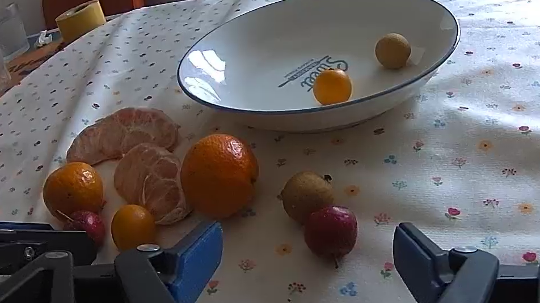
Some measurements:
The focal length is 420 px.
(1) Say the depth of the red berry-like fruit at [330, 229]. [meters] Leave out the unit.
Solution: 0.18
(2) Compute the depth of the tan round fruit at [305, 193] in camera coordinates. [meters] Leave out the unit.
Solution: 0.20
(3) Looking at the picture, what's the actual width of the red berry-like fruit at [330, 229]? [meters] Leave out the unit.
Solution: 0.02
